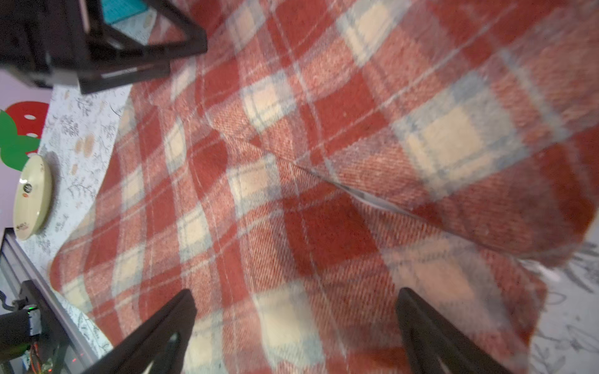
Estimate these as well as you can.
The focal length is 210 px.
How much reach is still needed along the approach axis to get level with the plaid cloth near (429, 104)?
roughly 4.8 centimeters
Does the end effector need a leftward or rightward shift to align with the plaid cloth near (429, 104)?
right
